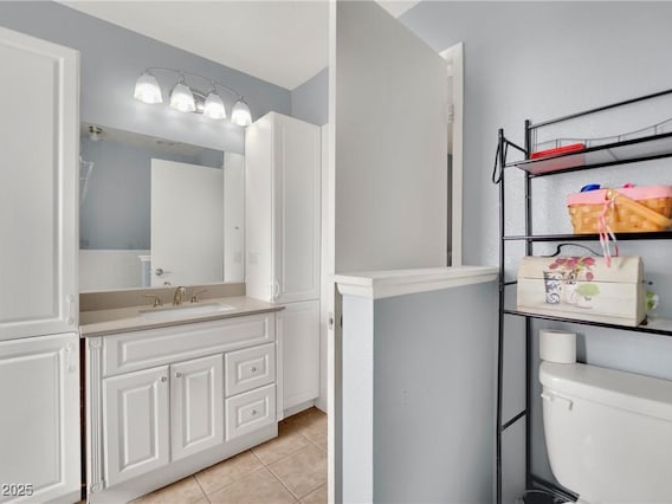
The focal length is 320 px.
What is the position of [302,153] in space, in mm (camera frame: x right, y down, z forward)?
(-239, -708, 2279)

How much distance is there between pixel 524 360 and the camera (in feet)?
4.04

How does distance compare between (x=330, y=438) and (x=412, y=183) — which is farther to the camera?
(x=412, y=183)

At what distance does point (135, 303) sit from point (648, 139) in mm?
2455

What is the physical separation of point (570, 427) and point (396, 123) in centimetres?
115

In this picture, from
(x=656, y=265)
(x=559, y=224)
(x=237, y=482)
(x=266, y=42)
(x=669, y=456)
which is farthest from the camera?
(x=266, y=42)

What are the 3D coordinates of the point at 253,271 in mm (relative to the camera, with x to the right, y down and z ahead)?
(-600, 144, 2342)

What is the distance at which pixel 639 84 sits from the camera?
0.98 m

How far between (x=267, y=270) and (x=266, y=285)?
0.35ft

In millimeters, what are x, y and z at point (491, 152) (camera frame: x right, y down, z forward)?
(663, -425, 1329)

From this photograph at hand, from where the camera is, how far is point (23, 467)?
134cm

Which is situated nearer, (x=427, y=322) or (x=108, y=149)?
(x=427, y=322)

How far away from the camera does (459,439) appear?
3.70 feet

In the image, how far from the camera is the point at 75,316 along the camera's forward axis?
1435 millimetres

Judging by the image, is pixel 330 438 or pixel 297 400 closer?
pixel 330 438

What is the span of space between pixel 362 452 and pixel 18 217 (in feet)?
5.23

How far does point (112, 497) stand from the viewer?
151 cm

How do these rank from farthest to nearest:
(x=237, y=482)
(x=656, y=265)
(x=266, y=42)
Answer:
(x=266, y=42)
(x=237, y=482)
(x=656, y=265)

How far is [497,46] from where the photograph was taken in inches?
51.7

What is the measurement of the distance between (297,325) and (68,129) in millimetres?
1649

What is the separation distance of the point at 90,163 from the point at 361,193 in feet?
5.79

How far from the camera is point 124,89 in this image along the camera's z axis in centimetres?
200

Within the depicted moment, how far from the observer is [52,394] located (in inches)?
54.9
